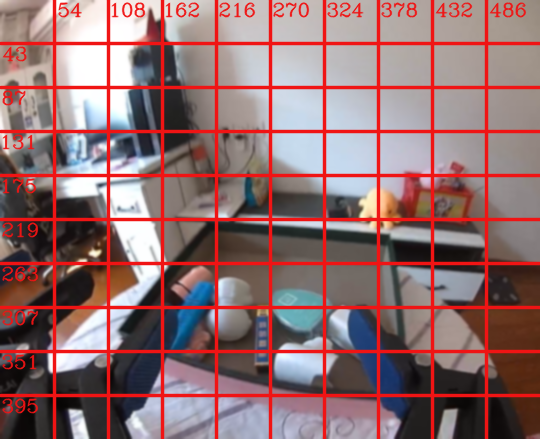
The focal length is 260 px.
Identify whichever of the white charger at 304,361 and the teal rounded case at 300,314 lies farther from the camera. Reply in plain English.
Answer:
Comparing the teal rounded case at 300,314 and the white charger at 304,361, the more distant object is the teal rounded case.
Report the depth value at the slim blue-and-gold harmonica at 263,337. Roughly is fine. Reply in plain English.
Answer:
The slim blue-and-gold harmonica at 263,337 appears at a camera distance of 0.25 metres.
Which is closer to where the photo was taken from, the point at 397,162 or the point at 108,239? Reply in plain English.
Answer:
The nearer to the camera, of the point at 397,162 and the point at 108,239, is the point at 397,162.
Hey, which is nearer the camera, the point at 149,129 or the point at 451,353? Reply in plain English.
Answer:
Of the point at 149,129 and the point at 451,353, the camera is closer to the point at 451,353.
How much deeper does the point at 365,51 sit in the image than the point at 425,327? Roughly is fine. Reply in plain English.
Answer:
The extra depth of the point at 365,51 over the point at 425,327 is 0.73 metres.
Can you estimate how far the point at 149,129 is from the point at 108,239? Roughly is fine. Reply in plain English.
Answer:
The distance separating the point at 108,239 and the point at 149,129 is roughly 1.36 metres.
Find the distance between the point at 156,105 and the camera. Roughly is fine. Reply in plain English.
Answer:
The camera is separated from the point at 156,105 by 1.05 metres.
